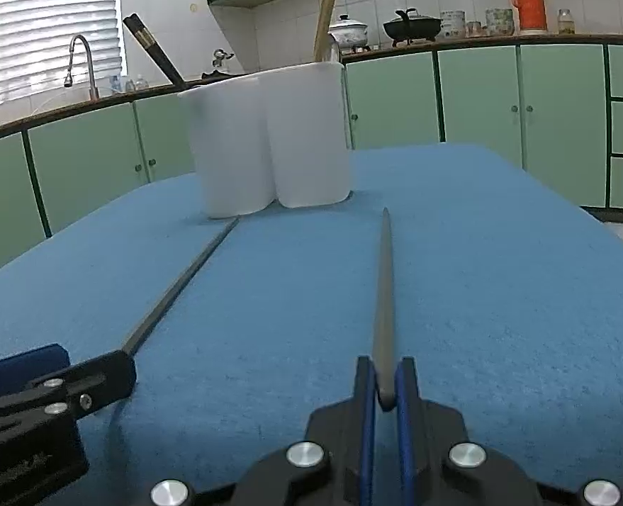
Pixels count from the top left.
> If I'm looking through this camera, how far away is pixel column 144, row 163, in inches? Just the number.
66.7
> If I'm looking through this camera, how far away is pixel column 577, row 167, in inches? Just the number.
59.3
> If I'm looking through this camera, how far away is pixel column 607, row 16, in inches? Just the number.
60.8
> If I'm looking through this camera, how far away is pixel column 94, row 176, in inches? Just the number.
59.8
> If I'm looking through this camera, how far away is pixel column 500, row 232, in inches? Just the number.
9.9
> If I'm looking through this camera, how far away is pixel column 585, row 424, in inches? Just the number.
4.2
